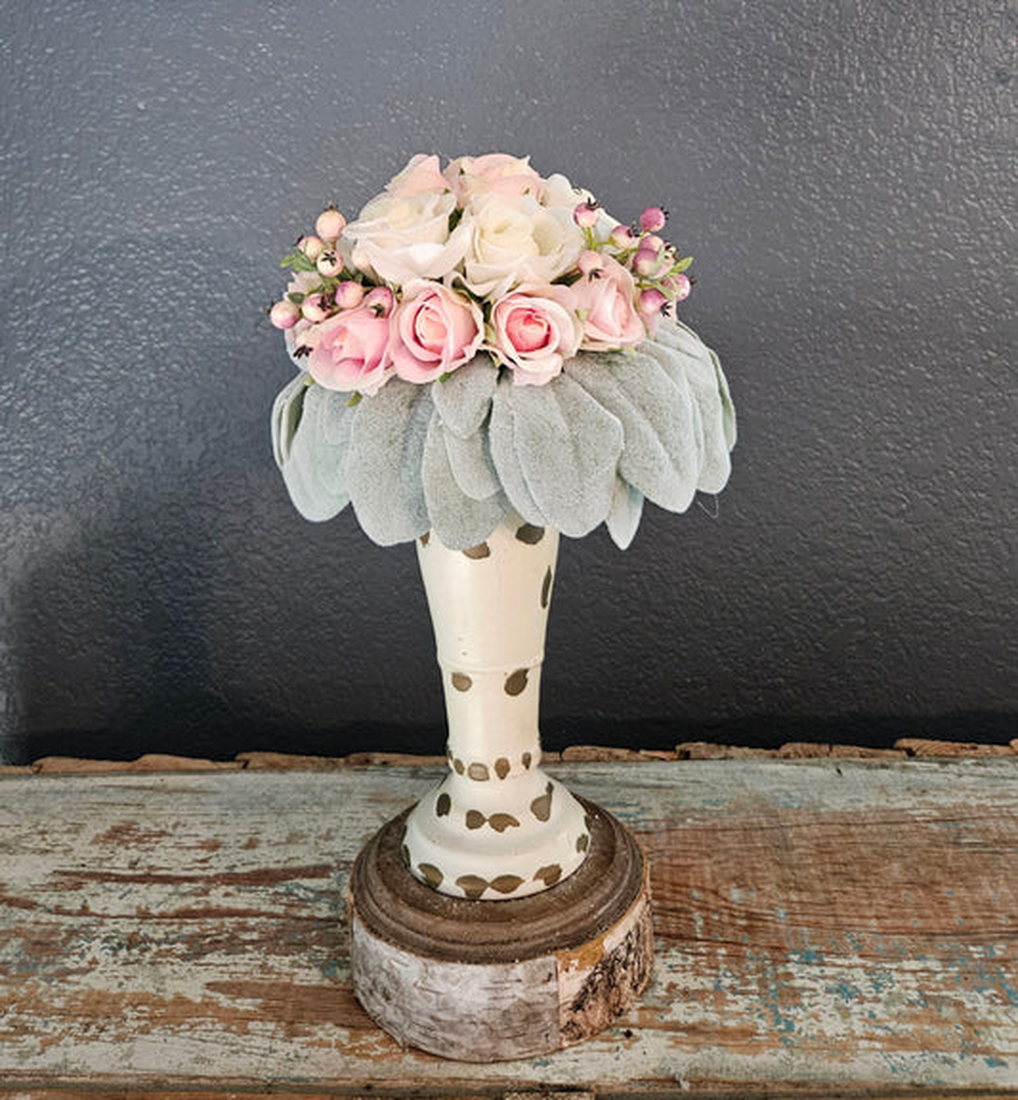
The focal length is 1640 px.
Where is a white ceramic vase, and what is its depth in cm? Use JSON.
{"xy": [491, 726], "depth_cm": 70.4}
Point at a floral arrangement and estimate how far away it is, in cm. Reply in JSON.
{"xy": [491, 363], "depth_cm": 63.5}
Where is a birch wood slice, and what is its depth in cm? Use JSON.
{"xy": [503, 951], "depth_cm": 67.5}
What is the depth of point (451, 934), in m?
0.683
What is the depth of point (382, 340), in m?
0.629
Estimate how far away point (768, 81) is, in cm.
86.3
